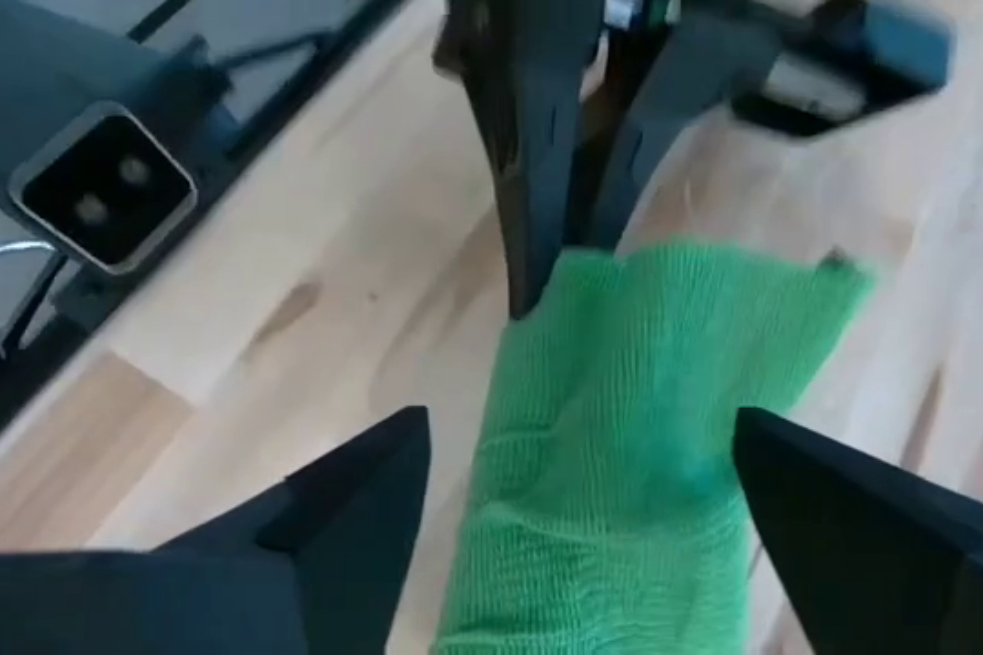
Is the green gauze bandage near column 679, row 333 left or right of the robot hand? To center on the green gauze bandage near column 679, row 333, the arm must translate right.
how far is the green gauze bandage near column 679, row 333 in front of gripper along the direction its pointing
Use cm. In the gripper's forward direction, the gap from the tips to the green gauze bandage near column 679, row 333 measures 1.3 cm.
